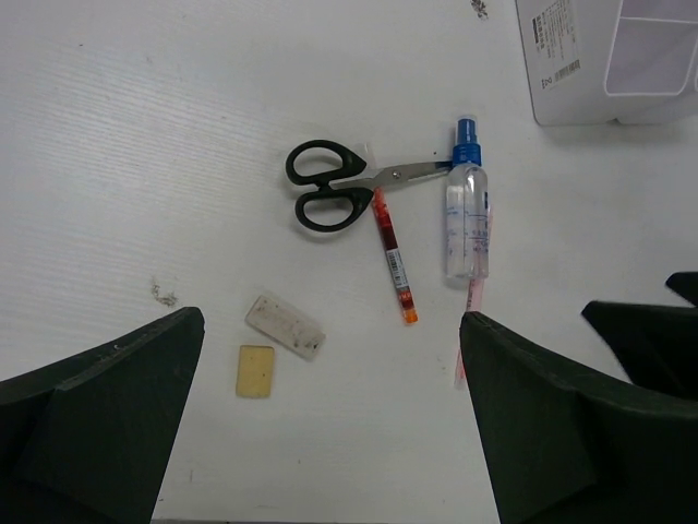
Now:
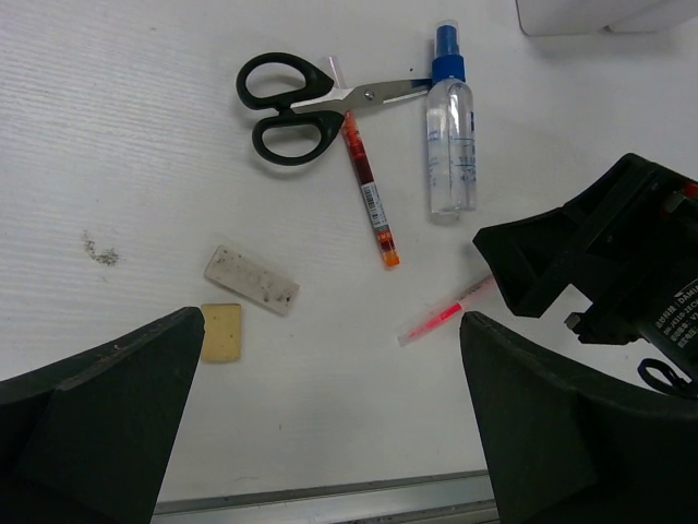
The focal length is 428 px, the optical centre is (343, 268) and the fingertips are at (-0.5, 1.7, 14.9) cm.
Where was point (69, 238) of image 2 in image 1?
[140, 282]
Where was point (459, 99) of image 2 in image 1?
[475, 181]
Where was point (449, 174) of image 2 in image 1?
[464, 244]
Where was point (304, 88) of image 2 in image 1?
[341, 169]
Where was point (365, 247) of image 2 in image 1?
[388, 304]
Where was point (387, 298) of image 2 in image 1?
[405, 351]
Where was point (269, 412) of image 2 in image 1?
[292, 446]
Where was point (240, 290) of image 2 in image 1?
[274, 336]
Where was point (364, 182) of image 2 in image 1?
[389, 248]
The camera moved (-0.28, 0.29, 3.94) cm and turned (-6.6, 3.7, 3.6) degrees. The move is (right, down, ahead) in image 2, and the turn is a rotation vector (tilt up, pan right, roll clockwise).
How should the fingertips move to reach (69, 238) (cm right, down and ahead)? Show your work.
Same point in image 1: (140, 282)
Lens distortion: small
Corrected for the turn = (140, 282) rotated by (6.6, -3.7, -3.6) degrees = (105, 246)
Disparity in x = 105 - 69 = 36 px
Pixels from centre = 105 - 343 = -238 px
Depth = (focal length * move right - pixels from centre * move ahead) / disparity = (428 * (-0.28) - (-238) * 3.94) / 36 = (-119.84 - (-937.72)) / 36 = 817.88 / 36 = 22.7 cm
Right of the camera ≈ -14.8 cm
Down from the camera ≈ -1.6 cm
Offset = (right, down, depth) - fingertips = (-14.8, -1.6, 22.7) - (-0.5, 1.7, 14.9) = (-14.3, -3.3, 7.8) cm
Would closing now pinch that exact spot? no
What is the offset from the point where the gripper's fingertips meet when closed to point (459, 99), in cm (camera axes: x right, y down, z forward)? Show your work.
Same point in image 1: (475, 181)
Lens distortion: small
Corrected for the turn = (475, 181) rotated by (6.6, -3.7, -3.6) degrees = (442, 123)
Disparity in y = 123 - 99 = 24 px
Pixels from centre = 123 - 268 = -145 px
Depth = (focal length * move down - pixels from centre * move ahead) / disparity = (428 * 0.29 - (-145) * 3.94) / 24 = (124.12 - (-571.3)) / 24 = 695.42 / 24 = 29.0 cm
Right of the camera = (x - centre x) * depth / focal length = (459 - 343) * 29.0 / 428 = 7.9 cm
Down from the camera = (y - centre y) * depth / focal length = (99 - 268) * 29.0 / 428 = -11.5 cm
Offset = (right, down, depth) - fingertips = (7.9, -11.5, 29.0) - (-0.5, 1.7, 14.9) = (8.4, -13.2, 14.1) cm
Would closing now pinch that exact spot? no
